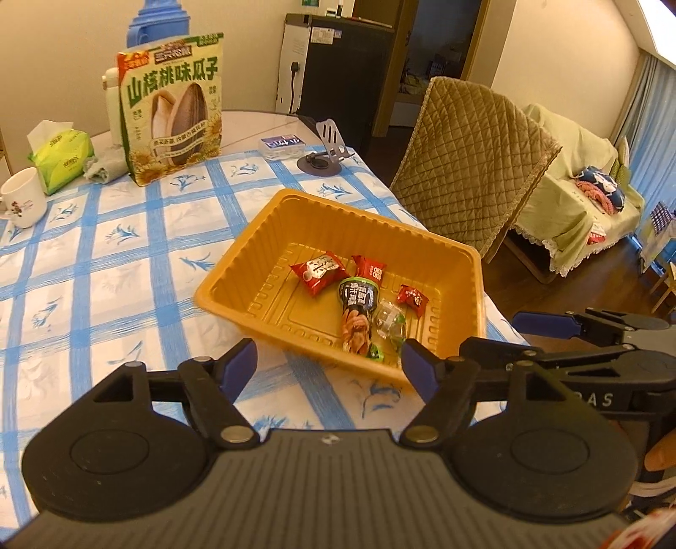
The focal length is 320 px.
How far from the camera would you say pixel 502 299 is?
1.515 meters

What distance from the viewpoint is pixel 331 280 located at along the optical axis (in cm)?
36.8

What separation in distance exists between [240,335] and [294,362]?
2.51 inches

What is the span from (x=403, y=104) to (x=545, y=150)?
8.780 ft

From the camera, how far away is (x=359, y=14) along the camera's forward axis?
6.400 feet

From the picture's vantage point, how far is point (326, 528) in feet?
0.120

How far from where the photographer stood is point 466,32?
304.3cm

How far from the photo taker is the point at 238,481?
0.149 ft

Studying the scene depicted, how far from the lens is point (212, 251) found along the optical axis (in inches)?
15.39

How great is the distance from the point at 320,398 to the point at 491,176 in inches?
28.57

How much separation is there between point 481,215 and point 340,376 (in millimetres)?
679

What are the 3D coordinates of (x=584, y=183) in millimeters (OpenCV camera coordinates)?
(2117, -698, 1921)

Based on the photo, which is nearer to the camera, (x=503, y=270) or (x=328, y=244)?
(x=328, y=244)

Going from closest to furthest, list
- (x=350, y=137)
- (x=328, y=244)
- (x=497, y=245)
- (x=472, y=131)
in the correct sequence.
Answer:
(x=328, y=244) < (x=472, y=131) < (x=497, y=245) < (x=350, y=137)

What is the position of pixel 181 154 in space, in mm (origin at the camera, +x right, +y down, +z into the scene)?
(-268, -204, 500)

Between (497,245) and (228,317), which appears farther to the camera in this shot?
(497,245)

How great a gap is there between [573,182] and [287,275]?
2776 mm

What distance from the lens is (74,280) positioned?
0.314m

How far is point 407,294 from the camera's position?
1.202 feet

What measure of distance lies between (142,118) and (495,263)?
186.2cm

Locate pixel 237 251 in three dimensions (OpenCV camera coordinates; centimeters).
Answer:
(-9.2, -1.6, 30.6)

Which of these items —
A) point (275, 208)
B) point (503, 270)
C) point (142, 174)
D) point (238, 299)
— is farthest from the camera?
point (503, 270)

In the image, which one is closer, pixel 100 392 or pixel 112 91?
pixel 100 392
